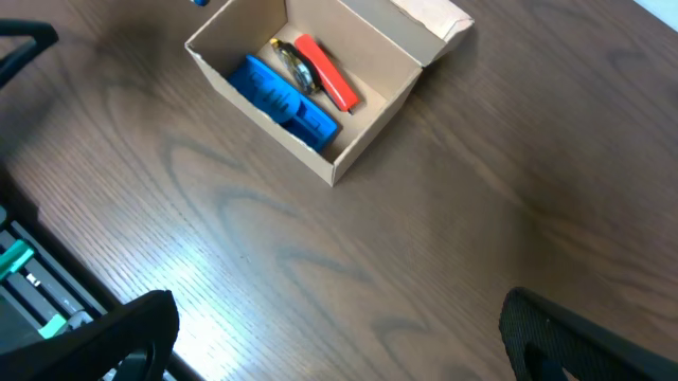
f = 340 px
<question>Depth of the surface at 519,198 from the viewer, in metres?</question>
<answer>0.418 m</answer>
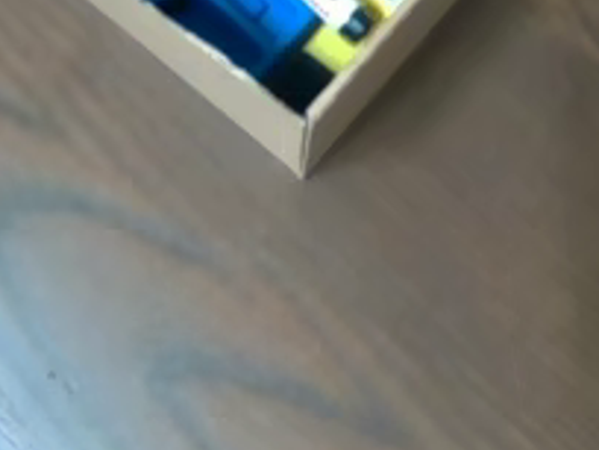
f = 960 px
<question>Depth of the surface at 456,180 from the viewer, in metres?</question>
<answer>0.410 m</answer>
